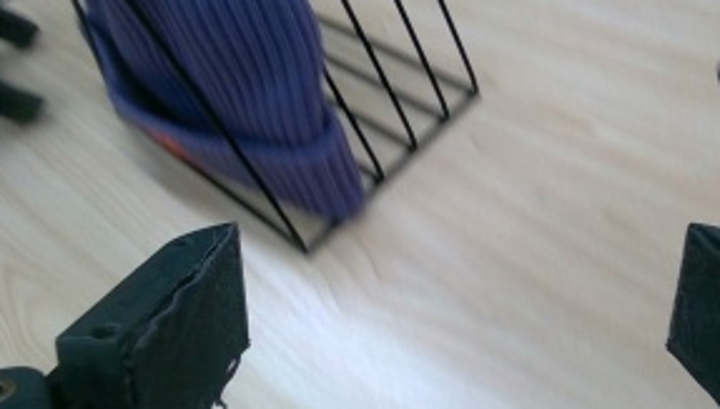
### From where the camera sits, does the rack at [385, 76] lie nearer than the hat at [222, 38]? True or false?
false

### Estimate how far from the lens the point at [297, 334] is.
0.27 meters

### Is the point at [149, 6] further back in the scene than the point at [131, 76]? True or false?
false

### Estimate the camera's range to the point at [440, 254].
0.29 meters

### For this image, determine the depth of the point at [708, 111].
0.32 meters

